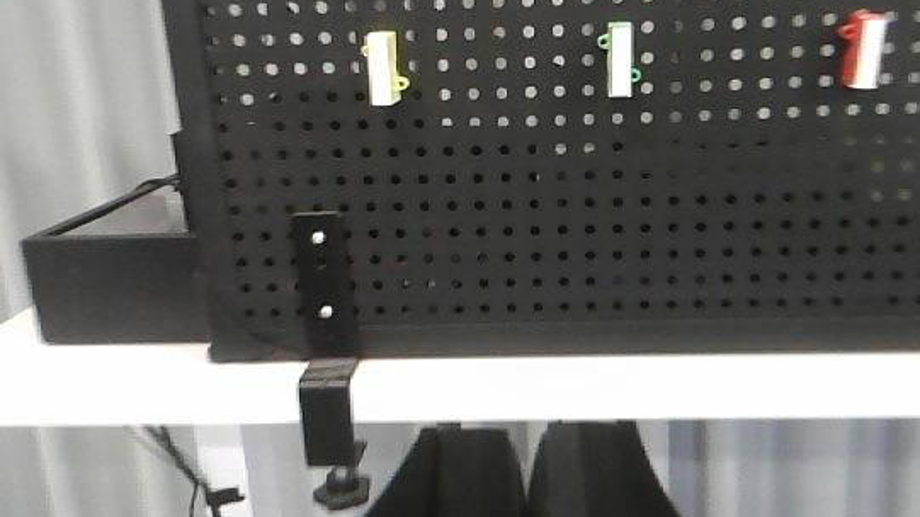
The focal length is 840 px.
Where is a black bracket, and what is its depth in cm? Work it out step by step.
Pixel: (318, 233)
Opposite edges: (317, 214), (339, 507)
Span in the image = sqrt((339 - 317)^2 + (507 - 214)^2) = 294 px
Real span ≈ 17.7 cm
Depth = focal length * real span / span in the image = 840 * 17.7 / 294 = 50.6 cm
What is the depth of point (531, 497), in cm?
10.2
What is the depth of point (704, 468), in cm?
131.6
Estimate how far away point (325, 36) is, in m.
0.461
